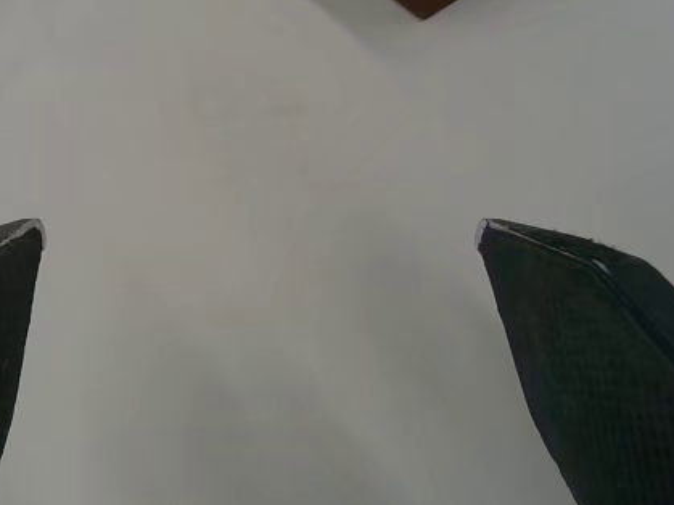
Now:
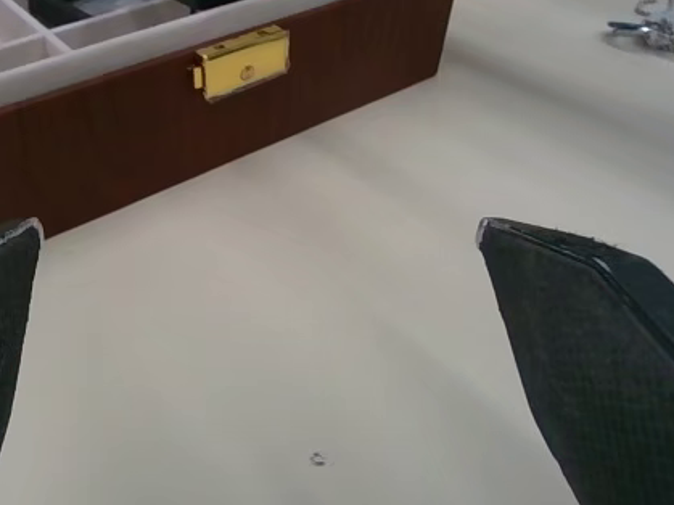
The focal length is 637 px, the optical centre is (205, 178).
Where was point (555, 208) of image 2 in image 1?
out of view
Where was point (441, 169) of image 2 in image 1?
out of view
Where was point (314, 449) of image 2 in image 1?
out of view
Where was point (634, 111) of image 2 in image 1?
out of view
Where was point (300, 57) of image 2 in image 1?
out of view
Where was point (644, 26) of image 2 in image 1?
out of view
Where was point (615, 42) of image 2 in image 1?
out of view
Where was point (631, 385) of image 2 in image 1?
on the gripper
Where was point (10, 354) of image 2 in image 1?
on the gripper
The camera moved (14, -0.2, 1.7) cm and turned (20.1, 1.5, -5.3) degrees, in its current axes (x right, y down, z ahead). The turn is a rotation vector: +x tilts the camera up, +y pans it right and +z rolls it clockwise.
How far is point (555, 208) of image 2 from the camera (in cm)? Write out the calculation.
Match in image 1: out of view, so can't triangulate
Estimated depth ≈ 20.7 cm
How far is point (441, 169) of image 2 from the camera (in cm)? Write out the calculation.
Match in image 1: out of view, so can't triangulate
Estimated depth ≈ 22.8 cm
